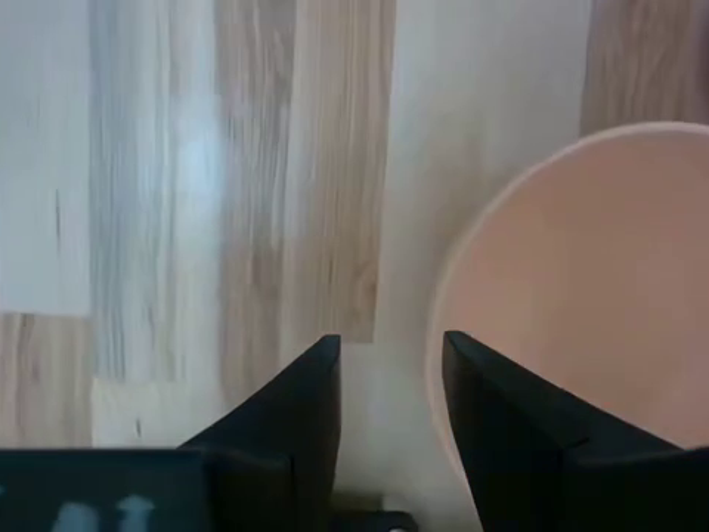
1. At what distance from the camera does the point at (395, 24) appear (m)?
0.211 m
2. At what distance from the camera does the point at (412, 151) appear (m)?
0.218 m
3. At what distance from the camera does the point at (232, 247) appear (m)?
0.217 m
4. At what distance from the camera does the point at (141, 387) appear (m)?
0.222 m
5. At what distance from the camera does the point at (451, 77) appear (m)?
0.215 m
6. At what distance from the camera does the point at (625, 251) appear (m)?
0.224 m
